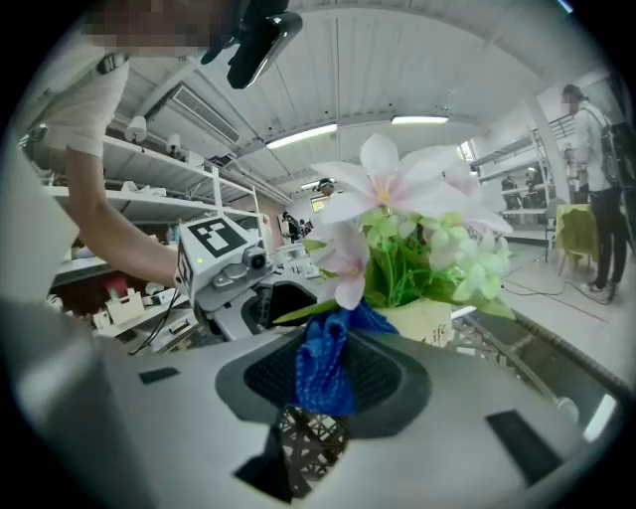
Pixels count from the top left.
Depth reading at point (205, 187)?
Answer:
1.69 m
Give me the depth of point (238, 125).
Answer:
1.83 m
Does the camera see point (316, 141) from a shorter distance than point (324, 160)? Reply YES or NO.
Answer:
YES
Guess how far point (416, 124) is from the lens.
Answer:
2.41 m
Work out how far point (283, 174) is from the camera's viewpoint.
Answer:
4.09 m
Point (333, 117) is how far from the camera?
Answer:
2.18 m
